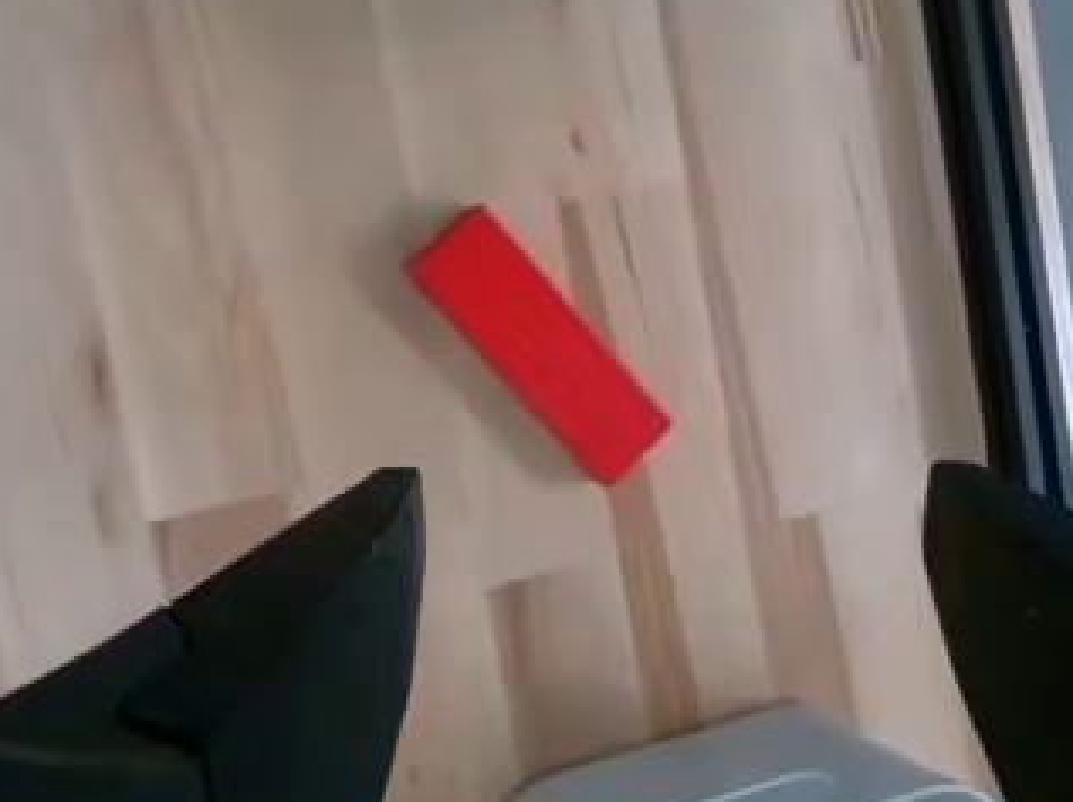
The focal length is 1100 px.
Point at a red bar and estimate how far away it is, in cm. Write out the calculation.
Location: (536, 343)
Edge pixels: (437, 231), (644, 459)
Apparent size = √((644 − 437)² + (459 − 231)²) = 308 px
Actual size ≈ 9.3 cm
Depth = focal length × actual size / apparent size = 1100 × 9.3 / 308 = 33.2 cm
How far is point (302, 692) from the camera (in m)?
0.07
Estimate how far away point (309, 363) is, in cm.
32.1
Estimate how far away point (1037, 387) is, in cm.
38.3
